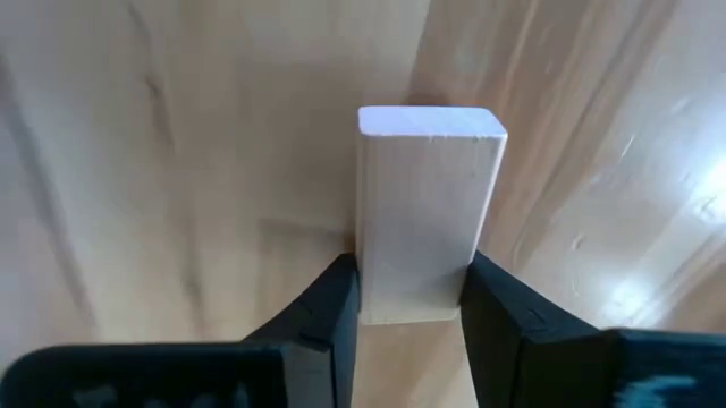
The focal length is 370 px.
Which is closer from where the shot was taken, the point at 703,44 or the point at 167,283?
the point at 703,44

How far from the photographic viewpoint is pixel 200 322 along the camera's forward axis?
0.134m

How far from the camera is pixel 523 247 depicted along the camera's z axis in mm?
118

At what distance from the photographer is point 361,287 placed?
97mm

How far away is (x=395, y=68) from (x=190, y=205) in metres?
0.069

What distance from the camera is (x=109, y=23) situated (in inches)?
3.12

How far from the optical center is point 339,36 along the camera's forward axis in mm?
82

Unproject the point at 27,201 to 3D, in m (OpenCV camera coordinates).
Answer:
(-0.097, -0.001, 0.103)

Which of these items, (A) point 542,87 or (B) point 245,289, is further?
(B) point 245,289

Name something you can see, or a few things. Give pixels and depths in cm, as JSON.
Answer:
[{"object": "tan block", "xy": [429, 211], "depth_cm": 8.2}]

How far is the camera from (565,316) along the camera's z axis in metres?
0.068

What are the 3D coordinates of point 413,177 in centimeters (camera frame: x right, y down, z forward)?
(0.9, -0.6, 7.7)

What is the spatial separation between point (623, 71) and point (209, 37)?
98mm

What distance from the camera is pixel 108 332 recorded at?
0.445 feet

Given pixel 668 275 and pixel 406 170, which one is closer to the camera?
pixel 406 170

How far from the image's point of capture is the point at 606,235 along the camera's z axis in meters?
0.117

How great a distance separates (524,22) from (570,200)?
0.177 feet
